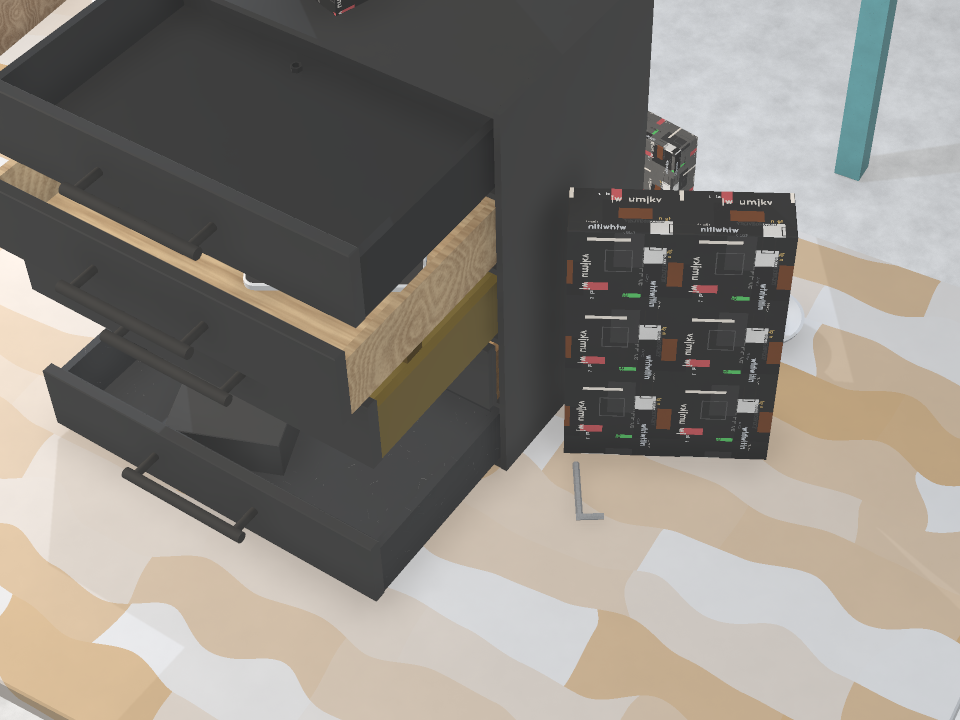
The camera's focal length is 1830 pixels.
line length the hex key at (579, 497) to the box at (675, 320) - 0.20 metres.
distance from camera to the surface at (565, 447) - 1.71 metres.
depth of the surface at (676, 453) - 1.71 metres.
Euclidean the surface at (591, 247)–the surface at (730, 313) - 0.14 metres.
